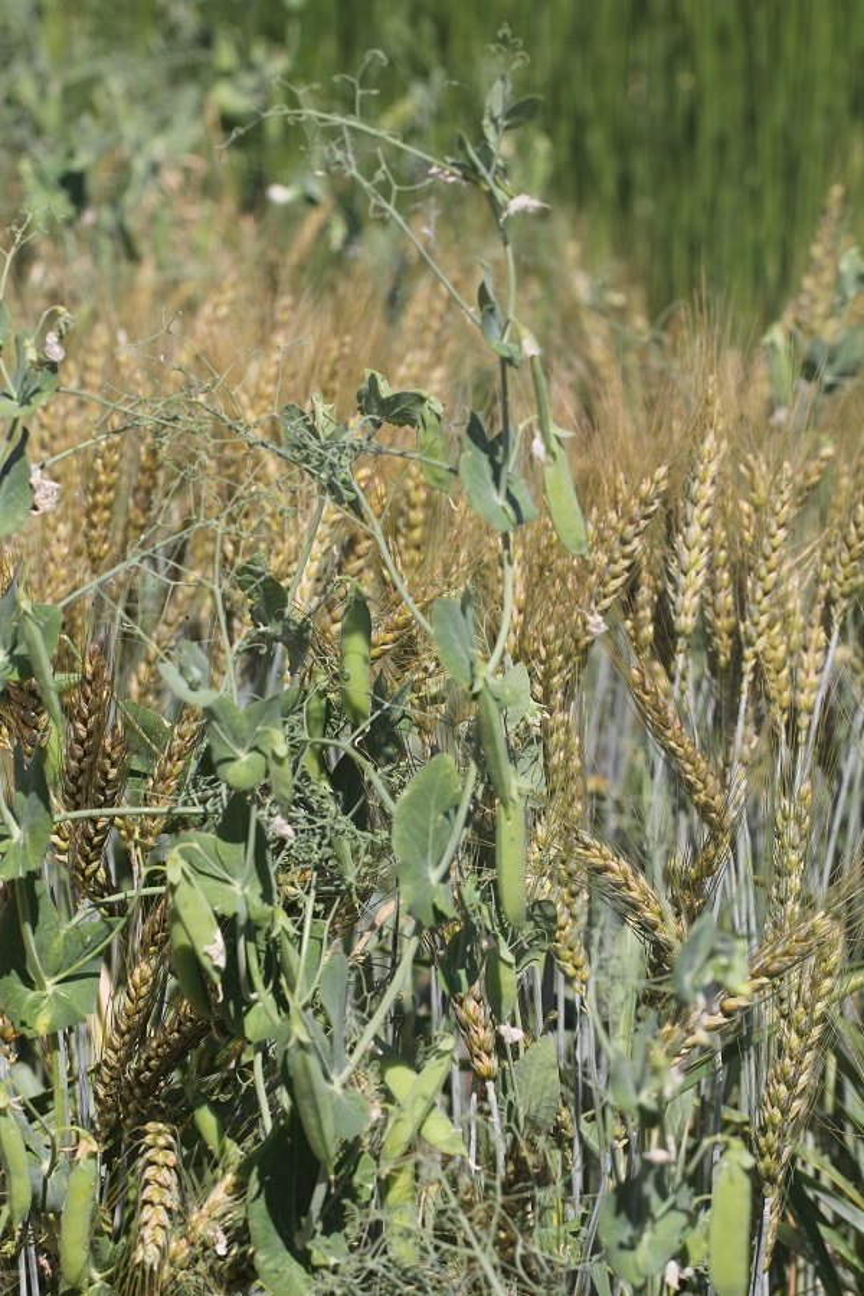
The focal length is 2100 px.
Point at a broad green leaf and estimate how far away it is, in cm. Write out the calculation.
Pixel: (426, 838)
Edge pixels: (421, 922), (434, 756)
Apparent size = sqrt((434 - 421)^2 + (922 - 756)^2) = 167 px
Real size: about 6.1 cm
Distance from the camera = focal length * real size / apparent size = 2100 * 6.1 / 167 = 76.7 cm
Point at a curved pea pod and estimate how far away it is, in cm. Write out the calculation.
Pixel: (558, 470)
Edge pixels: (526, 337), (575, 556)
Apparent size = sqrt((575 - 526)^2 + (556 - 337)^2) = 224 px
Real size: about 8.4 cm
Distance from the camera = focal length * real size / apparent size = 2100 * 8.4 / 224 = 78.8 cm
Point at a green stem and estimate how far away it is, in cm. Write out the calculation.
Pixel: (382, 1007)
Edge pixels: (340, 1087), (415, 923)
Apparent size = sqrt((415 - 340)^2 + (1087 - 923)^2) = 180 px
Real size: about 6.5 cm
Distance from the camera = focal length * real size / apparent size = 2100 * 6.5 / 180 = 75.8 cm
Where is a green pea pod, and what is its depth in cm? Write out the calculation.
Pixel: (416, 1105)
Edge pixels: (380, 1172), (451, 1038)
Apparent size = sqrt((451 - 380)^2 + (1172 - 1038)^2) = 152 px
Real size: about 5.6 cm
Distance from the camera = focal length * real size / apparent size = 2100 * 5.6 / 152 = 77.4 cm
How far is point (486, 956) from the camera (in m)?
0.81
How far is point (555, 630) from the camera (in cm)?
90.6
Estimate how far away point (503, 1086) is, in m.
0.87
